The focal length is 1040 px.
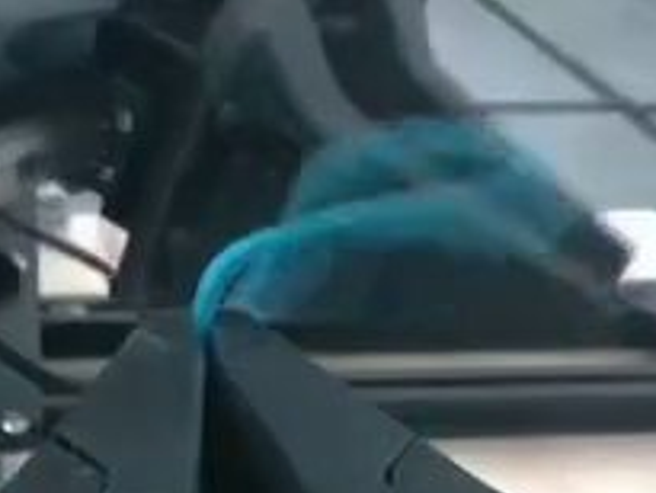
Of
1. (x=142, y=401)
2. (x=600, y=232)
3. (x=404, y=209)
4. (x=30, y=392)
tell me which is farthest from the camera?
(x=30, y=392)

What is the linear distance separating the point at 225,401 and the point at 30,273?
37.9cm

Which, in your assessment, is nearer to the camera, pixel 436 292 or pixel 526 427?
pixel 436 292

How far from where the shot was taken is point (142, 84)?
17.5cm

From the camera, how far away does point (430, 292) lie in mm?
182

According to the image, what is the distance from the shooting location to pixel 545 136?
298.3 centimetres

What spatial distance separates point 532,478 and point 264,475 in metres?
0.35

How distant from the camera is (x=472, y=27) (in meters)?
3.67

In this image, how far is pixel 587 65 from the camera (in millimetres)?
3446

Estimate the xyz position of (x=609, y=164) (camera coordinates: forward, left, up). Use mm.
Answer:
(2869, -698, 216)

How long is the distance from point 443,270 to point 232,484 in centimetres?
9.8

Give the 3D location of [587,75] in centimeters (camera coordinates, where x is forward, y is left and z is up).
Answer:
(339.0, -76.8, 53.1)

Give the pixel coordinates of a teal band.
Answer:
(372, 228)

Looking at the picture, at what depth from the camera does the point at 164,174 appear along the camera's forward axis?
0.579ft

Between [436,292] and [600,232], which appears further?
[600,232]

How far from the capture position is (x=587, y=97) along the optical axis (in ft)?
10.63

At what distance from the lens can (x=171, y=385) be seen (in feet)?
0.28
